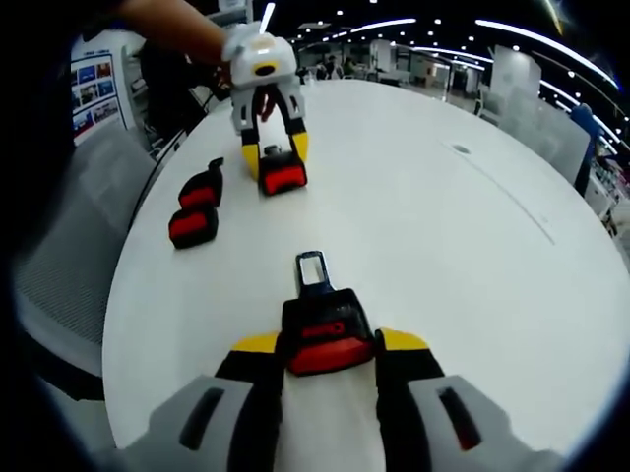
Question: the depth at point x=313, y=265?
Answer: 163 mm

Question: What is the depth value of point x=214, y=143?
Answer: 404 mm

Question: Between point x=270, y=323 and point x=371, y=169, which is at greater depth?
Answer: point x=371, y=169

Question: I'd like to know which is nearer the camera: point x=338, y=397 or point x=255, y=257.
Answer: point x=338, y=397

